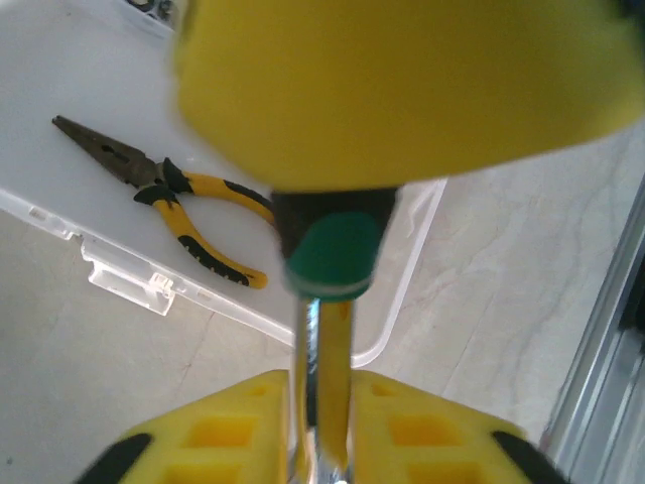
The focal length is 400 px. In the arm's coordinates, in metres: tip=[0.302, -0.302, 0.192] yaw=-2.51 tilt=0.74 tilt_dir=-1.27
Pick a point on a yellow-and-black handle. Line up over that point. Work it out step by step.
Yellow-and-black handle: at (159, 197)
Going straight down, the gripper lands at: (320, 393)
Error right in the picture ≈ -0.056 m
Error up in the picture ≈ 0.098 m
Picture right, in the arm's axes = (cos(yaw), sin(yaw)) = (cos(-2.51), sin(-2.51)) = (-0.807, -0.590)
Picture up, in the arm's axes = (-sin(yaw), cos(yaw)) = (0.590, -0.807)
Move = error right × picture right + error up × picture up = -0.056 × (-0.807, -0.590) + 0.098 × (0.590, -0.807) = (0.103, -0.046) m
Target = tip + move = (0.302, -0.302) + (0.103, -0.046) = (0.405, -0.348) m
Length of the move = √(0.103² + (-0.046)²) = 0.113 m
Lined up before moving (within 0.02 m)? 0.113 ≥ 0.02, so no
